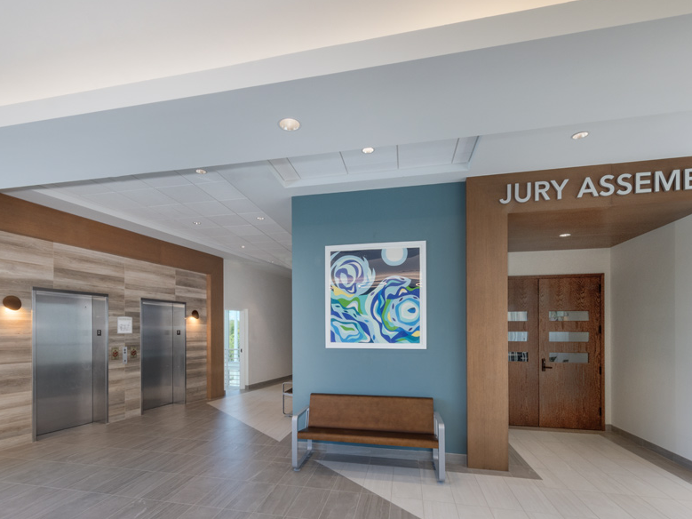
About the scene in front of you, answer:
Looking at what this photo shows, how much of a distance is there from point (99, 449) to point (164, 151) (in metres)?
4.51

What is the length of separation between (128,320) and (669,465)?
8485mm

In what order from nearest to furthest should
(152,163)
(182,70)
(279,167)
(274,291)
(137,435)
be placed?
(182,70), (152,163), (279,167), (137,435), (274,291)

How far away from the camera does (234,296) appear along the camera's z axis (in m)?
11.7

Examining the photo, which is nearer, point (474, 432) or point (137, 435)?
point (474, 432)

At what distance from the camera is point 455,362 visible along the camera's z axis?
219 inches

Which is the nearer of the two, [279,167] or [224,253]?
[279,167]

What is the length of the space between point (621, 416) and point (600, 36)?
6421 millimetres

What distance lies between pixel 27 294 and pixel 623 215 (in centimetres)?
804

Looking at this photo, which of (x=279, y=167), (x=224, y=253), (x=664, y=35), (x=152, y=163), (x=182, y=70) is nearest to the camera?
(x=664, y=35)

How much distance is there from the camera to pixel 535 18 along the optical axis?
2621 millimetres

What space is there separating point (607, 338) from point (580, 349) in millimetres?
430

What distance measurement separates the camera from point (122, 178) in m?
5.49

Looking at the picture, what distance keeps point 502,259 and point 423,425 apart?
7.06 ft

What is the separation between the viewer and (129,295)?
814cm

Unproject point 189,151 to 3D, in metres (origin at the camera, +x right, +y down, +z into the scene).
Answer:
(-1.42, -0.97, 3.94)

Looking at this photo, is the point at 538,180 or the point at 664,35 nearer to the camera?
the point at 664,35

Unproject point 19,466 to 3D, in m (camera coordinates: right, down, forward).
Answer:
(-4.03, 2.55, 5.01)

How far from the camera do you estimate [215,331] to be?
10.6m

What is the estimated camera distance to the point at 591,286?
7.67 meters

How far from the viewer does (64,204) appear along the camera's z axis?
6.46 m

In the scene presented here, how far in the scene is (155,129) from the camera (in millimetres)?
3492

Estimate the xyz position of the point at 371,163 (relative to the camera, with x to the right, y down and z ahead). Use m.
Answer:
(0.27, -1.10, 5.24)
